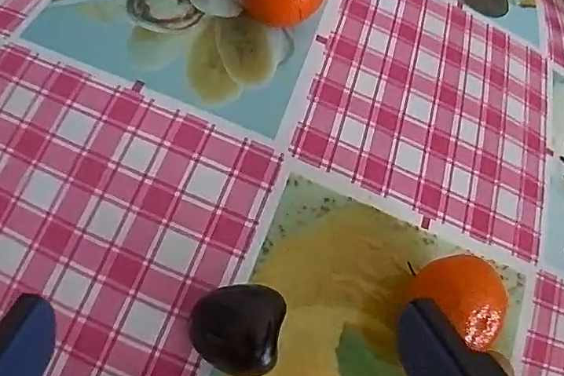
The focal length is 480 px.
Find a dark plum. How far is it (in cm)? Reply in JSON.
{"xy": [238, 329], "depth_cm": 13.1}
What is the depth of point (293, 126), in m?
0.18
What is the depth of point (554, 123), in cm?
20.8
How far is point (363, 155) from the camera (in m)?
0.18
